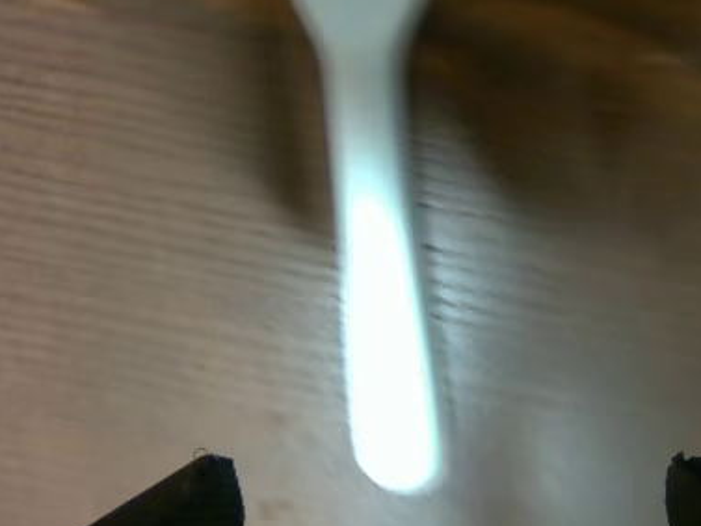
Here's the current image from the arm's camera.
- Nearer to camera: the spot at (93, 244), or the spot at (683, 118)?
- The spot at (683, 118)
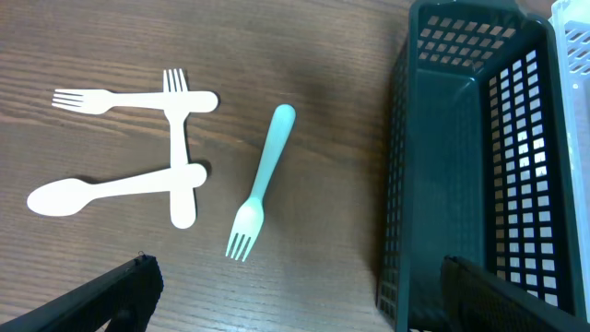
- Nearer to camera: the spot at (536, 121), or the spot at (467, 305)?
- The spot at (467, 305)
